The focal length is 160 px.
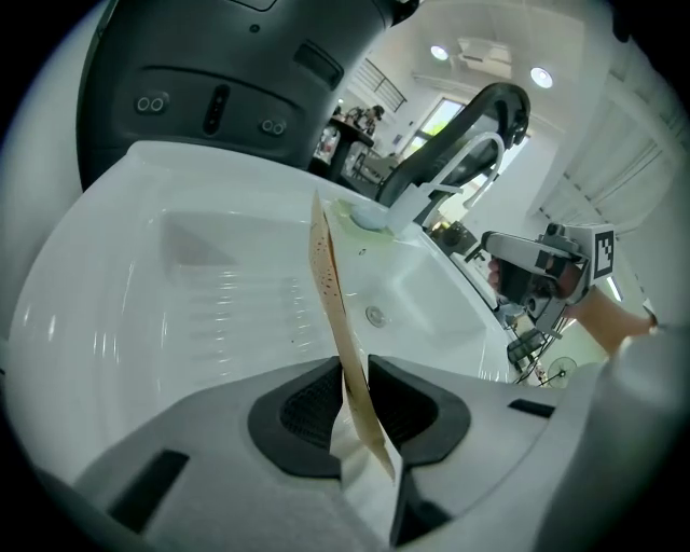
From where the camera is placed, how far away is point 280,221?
17.1 cm

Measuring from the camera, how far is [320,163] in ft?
1.927

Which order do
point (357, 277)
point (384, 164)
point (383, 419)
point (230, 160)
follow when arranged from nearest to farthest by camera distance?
point (383, 419), point (230, 160), point (357, 277), point (384, 164)

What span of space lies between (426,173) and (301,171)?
405 millimetres

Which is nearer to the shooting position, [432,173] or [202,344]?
[202,344]

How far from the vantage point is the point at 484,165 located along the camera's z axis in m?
0.460

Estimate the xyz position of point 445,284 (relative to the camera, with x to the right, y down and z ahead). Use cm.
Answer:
(27.2, 2.3, 41.7)

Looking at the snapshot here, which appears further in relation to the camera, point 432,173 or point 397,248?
point 432,173

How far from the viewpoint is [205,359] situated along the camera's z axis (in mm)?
119

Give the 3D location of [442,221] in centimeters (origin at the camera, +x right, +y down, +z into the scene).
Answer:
(277.0, -160.4, 428.9)

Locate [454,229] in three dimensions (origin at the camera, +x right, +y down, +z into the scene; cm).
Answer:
(251.1, -111.2, 339.6)

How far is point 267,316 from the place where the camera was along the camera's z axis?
0.185m

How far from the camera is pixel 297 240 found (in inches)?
7.82

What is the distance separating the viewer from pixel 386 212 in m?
0.335

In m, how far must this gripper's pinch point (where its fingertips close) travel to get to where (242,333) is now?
0.134

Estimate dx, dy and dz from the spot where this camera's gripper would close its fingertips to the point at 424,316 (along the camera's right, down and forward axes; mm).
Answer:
(212, 65, 333)

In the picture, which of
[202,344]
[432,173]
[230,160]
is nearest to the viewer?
[202,344]

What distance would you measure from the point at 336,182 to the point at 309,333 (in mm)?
545

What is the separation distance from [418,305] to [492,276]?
0.931 feet

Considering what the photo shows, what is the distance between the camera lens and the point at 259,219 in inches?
6.03

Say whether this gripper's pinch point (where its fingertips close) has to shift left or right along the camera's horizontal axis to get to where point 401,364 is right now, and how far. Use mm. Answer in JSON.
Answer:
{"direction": "right", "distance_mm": 24}

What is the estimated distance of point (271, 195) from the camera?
173mm

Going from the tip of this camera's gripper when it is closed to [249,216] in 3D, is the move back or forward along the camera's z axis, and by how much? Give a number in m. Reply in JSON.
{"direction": "forward", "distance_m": 0.036}

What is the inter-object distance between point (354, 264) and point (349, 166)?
2.204 m

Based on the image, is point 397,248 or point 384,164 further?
point 384,164

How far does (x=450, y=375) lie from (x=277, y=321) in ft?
0.616

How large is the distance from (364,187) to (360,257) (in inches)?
18.78
